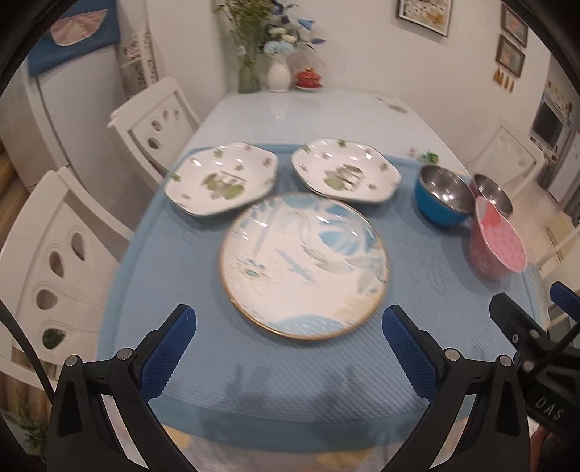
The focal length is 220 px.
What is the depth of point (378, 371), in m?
0.183
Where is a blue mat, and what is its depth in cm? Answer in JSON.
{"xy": [290, 385], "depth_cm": 17.9}
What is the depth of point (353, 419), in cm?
15.5
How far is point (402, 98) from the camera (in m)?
0.720
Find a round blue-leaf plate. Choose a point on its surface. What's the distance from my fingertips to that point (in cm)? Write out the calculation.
Where the fingertips would meet: pixel (287, 300), depth ~ 13.1 cm
Round blue-leaf plate: pixel (304, 265), depth ~ 25.7 cm
Ahead = object depth - fingertip depth = 25.7 - 13.1 = 12.6 cm
Right of the fingertips ~ 2.0 cm
Down from the fingertips ~ -0.8 cm
Total distance = sqrt(ahead**2 + right**2 + down**2) = sqrt(12.6**2 + 2.0**2 + (-0.8)**2) = 12.8 cm
